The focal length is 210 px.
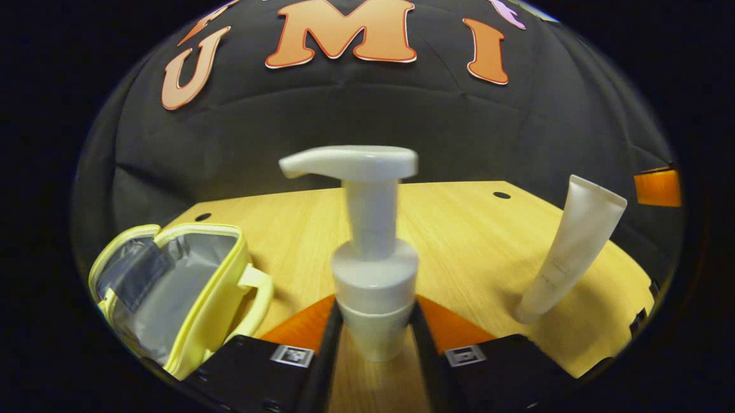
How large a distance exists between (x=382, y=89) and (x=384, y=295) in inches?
20.07

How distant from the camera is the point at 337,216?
0.418 metres

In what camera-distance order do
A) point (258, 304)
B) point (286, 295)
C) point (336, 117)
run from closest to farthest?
point (258, 304), point (286, 295), point (336, 117)

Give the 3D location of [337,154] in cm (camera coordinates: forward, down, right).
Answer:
(7.1, -2.2, -1.1)

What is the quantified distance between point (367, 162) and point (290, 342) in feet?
0.331

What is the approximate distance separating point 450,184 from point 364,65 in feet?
1.507

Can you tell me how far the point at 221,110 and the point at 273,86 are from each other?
164 millimetres

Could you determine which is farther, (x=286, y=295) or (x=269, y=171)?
(x=269, y=171)

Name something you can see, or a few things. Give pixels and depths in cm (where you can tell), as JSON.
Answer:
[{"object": "suitcase", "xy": [178, 288]}, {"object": "pump bottle", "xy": [374, 257], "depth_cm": 9.3}, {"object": "tube", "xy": [573, 243]}]

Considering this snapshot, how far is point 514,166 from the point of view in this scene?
608 mm

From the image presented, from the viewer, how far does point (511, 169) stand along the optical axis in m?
0.615

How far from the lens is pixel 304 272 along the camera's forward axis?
0.877 feet

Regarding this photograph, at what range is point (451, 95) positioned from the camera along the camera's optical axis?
1.477 ft

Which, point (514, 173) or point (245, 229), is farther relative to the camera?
point (514, 173)

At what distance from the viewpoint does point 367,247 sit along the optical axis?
0.090 metres

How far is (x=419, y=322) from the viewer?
97mm

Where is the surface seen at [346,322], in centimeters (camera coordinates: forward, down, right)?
(11.0, 8.4, -1.4)

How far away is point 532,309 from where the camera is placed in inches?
5.43
